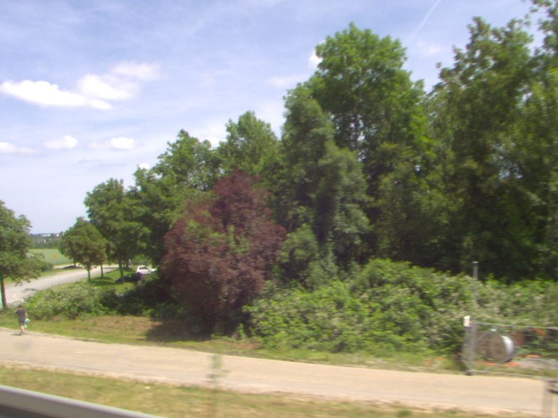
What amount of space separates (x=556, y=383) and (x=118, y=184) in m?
57.0

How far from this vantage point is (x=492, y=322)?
23.8 m

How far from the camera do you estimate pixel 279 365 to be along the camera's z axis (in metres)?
22.3

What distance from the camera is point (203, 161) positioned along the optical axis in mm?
50096

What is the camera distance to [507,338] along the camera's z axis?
22089 millimetres

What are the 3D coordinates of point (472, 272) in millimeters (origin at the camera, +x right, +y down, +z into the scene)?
(10883, 3424, 29760)

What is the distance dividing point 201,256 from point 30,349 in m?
9.50

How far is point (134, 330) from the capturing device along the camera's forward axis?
103ft

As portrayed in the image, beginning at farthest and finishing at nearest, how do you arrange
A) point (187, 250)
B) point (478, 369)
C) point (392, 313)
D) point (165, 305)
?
1. point (165, 305)
2. point (187, 250)
3. point (392, 313)
4. point (478, 369)

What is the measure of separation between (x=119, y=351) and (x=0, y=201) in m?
20.8

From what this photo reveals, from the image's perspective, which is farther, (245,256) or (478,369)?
(245,256)

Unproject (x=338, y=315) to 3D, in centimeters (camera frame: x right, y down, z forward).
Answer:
(304, 522, 2710)

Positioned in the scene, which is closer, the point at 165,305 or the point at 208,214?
the point at 208,214

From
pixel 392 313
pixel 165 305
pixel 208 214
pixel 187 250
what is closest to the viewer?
pixel 392 313

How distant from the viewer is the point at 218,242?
2861 centimetres

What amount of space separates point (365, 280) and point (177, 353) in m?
10.4

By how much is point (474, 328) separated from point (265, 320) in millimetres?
10793

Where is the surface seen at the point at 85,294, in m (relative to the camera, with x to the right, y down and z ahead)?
(-13.79, 5.87, 38.43)

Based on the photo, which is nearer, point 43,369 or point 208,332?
point 43,369

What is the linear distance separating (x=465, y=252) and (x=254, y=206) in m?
12.5

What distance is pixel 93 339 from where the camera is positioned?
29376mm

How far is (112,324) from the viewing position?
1334 inches

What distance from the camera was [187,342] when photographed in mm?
27903
